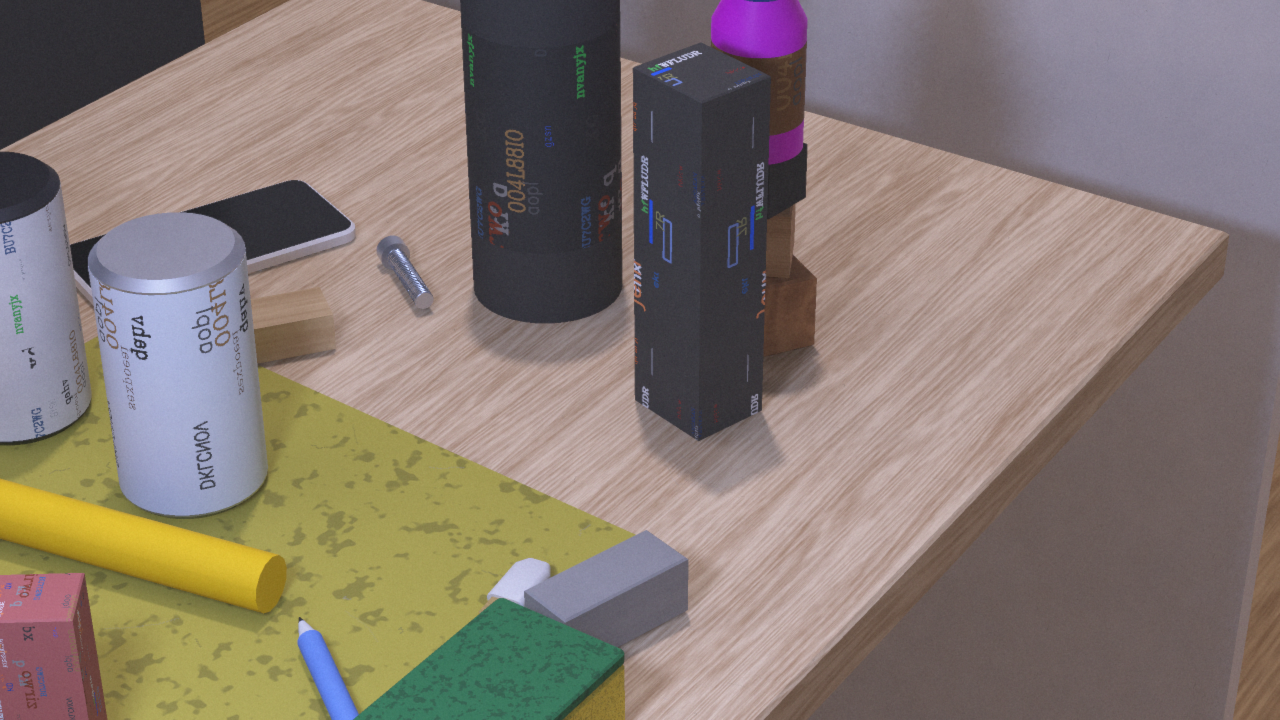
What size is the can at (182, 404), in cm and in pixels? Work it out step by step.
Real size ≈ 13.4 cm
Endpoints: (161, 213), (195, 518)
Apparent size = √((195 − 161)² + (518 − 213)²) = 307 px
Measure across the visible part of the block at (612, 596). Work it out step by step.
Real size ≈ 3.7 cm
Endpoints: (593, 556), (633, 637)
Apparent size = √((633 − 593)² + (637 − 556)²) = 90 px
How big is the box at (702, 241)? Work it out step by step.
Real size ≈ 18.2 cm
Endpoints: (702, 43), (702, 438)
Apparent size = 438 − 43 = 395 px
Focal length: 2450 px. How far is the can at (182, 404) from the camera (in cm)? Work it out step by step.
Depth = focal length × real size / apparent size = 2450 × 13.4 / 307 = 106.9 cm
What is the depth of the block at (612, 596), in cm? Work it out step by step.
Depth = focal length × real size / apparent size = 2450 × 3.7 / 90 = 100.7 cm
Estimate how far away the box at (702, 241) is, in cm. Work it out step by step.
Depth = focal length × real size / apparent size = 2450 × 18.2 / 395 = 112.9 cm
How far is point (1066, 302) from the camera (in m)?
1.235
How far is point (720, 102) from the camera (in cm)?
104.5
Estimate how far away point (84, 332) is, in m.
1.214
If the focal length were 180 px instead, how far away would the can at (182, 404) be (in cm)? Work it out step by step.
Depth = focal length × real size / apparent size = 180 × 13.4 / 307 = 7.9 cm
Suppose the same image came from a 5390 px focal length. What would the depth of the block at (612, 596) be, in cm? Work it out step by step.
Depth = focal length × real size / apparent size = 5390 × 3.7 / 90 = 221.6 cm
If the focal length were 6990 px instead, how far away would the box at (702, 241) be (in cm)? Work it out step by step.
Depth = focal length × real size / apparent size = 6990 × 18.2 / 395 = 322.1 cm
